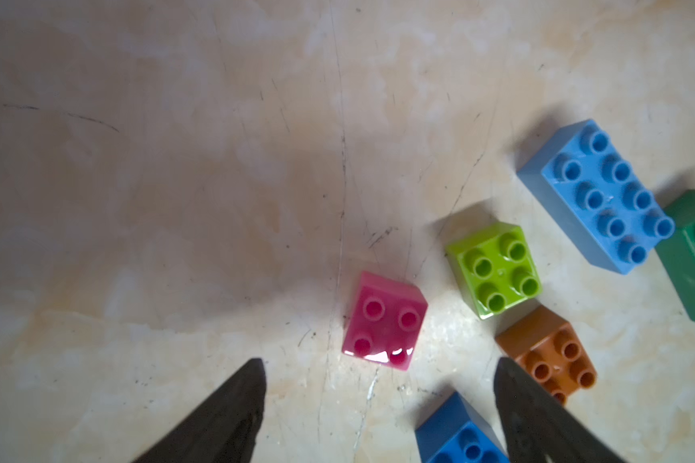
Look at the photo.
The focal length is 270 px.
How much farther forward along the approach axis is the lime green brick near 490,258 than the fingertips? Measure in centimeters.
Around 3.8 centimeters forward.

How far into the scene is the orange brick near 541,341, counting from the camera? Measure in centimeters.
Estimated at 12.6 centimeters.

How far is the pink lego brick near 391,305 from me, looking through this camera? Measure in centimeters.
Roughly 11.9 centimeters.

Report the horizontal and vertical correction that brings the gripper in line with the lime green brick near 490,258. Measure in centimeters.
The move is 5.0 centimeters right and 1.9 centimeters up.

Report the distance the longer light blue brick near 584,183 lies ahead of the fingertips along the gripper's heading. Measure in centimeters.
Estimated 5.2 centimeters.

How far apart sideways are the gripper tips and the pink lego brick near 391,305, and in what direction? Measure in centimeters.
It comes to 0.6 centimeters right.

Q: lateral offset of the orange brick near 541,341 from the end effector's fingertips. Measure in centimeters.
7.6 centimeters right or so.

